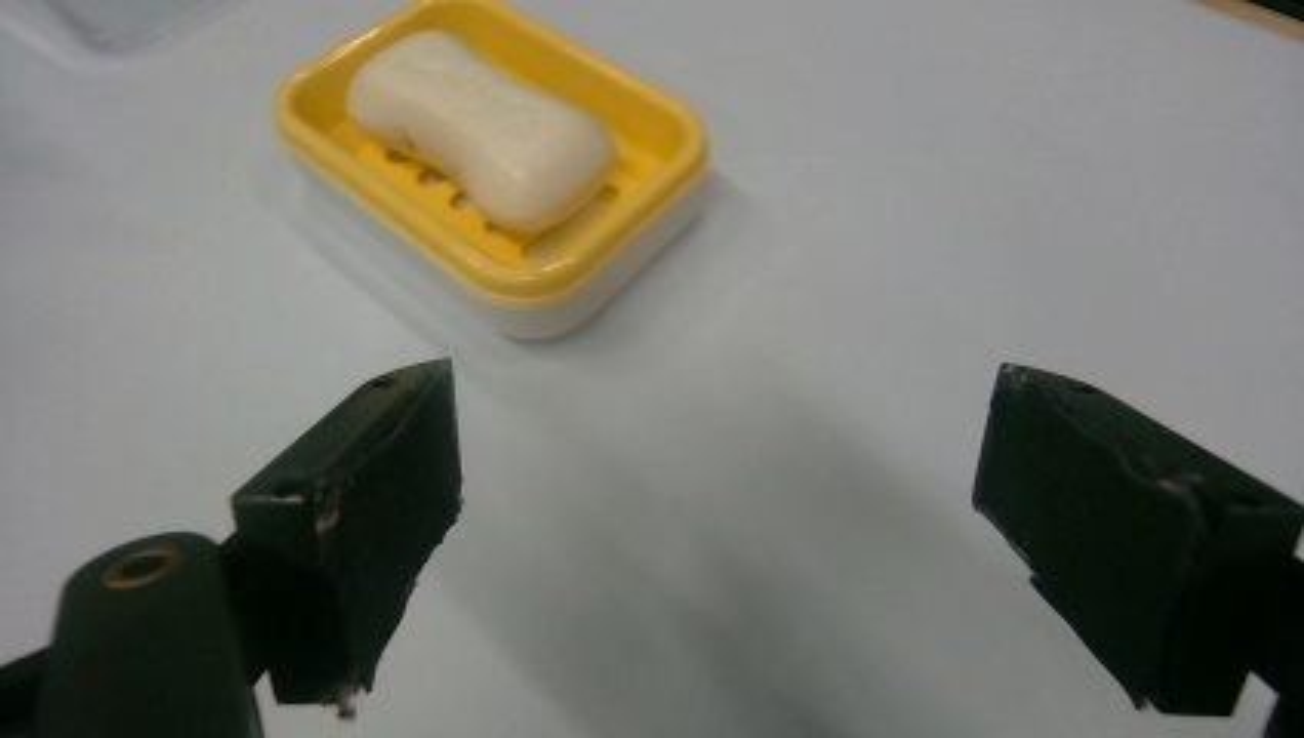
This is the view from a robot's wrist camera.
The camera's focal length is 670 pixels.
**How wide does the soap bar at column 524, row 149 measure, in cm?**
3.7 cm

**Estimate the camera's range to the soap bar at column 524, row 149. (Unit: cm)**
20.2 cm

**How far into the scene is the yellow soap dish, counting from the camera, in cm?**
18.5 cm

